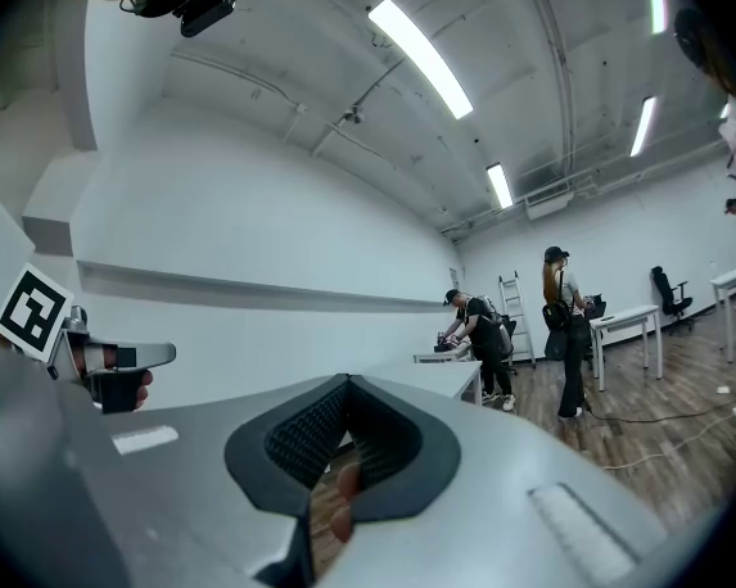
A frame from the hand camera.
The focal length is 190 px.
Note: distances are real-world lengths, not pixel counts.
Measured point to point, pixel 509,181 and pixel 483,158 are 2.9 ft apart.
From the viewpoint of this photo, pixel 504,200 is 8.2 ft away.
Measured in 3D, the distance from pixel 211,167 to pixel 258,170 is 1.3 ft.
Pixel 509,181 sits 8.9 ft from the camera.
